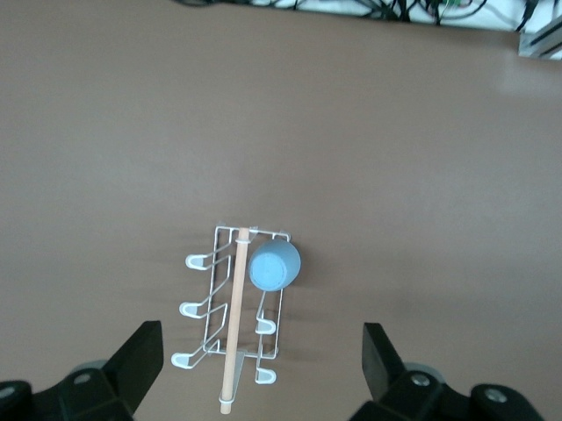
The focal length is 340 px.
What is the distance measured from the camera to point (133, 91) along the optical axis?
61.7cm

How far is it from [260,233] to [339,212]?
14.9 cm

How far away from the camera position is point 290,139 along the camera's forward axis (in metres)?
0.621

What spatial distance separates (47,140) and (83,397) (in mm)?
669

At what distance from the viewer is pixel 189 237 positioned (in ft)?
2.041

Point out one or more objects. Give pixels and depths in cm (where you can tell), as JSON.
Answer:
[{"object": "rack", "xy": [204, 309]}, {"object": "cup", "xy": [274, 266], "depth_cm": 46.1}]

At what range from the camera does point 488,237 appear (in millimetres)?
627

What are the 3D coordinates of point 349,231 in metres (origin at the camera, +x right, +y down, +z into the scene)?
(0.121, 0.031, 0.625)

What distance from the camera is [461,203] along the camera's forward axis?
625 mm

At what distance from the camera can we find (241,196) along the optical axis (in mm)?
622

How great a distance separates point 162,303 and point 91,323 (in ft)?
0.449

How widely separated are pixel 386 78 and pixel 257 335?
528mm

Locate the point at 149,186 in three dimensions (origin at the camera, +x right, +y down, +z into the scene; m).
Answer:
(-0.245, -0.051, 0.620)

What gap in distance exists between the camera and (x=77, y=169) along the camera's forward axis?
2.028 feet

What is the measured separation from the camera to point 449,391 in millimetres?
105
